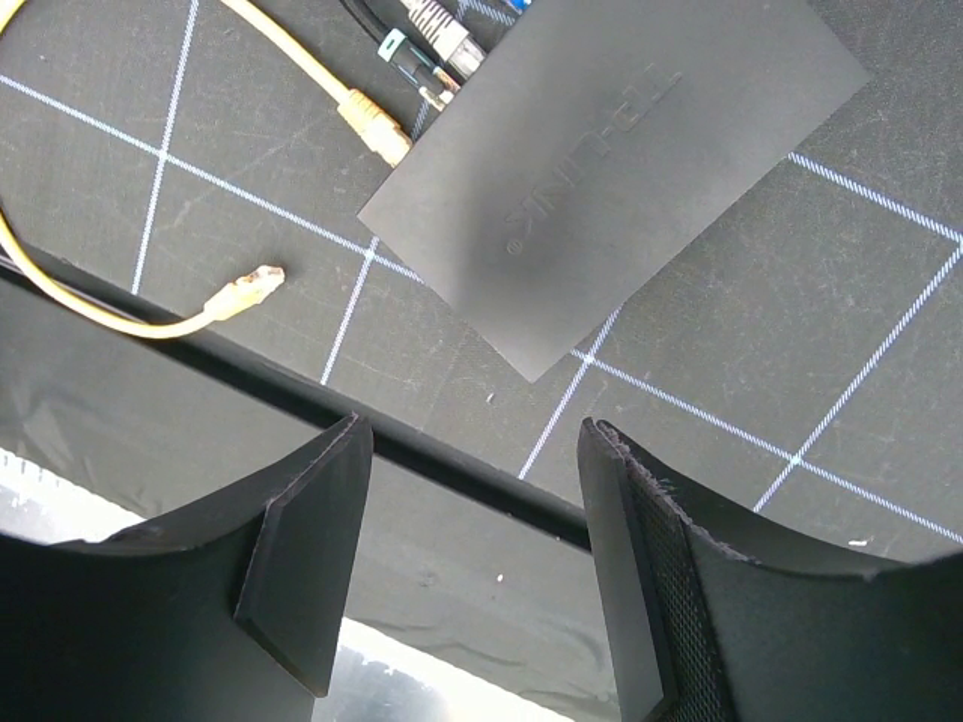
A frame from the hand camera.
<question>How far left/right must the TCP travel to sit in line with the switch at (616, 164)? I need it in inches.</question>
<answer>Right by 2.0 inches.</answer>
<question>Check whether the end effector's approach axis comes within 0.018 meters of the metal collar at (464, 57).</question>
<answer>No.</answer>
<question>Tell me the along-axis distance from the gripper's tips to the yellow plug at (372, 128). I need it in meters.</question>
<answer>0.134 meters.</answer>
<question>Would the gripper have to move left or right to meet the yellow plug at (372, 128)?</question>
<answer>Left.</answer>
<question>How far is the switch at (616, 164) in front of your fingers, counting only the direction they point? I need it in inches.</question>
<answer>4.2 inches.</answer>
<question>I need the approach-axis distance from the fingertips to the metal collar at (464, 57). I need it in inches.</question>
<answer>5.5 inches.</answer>
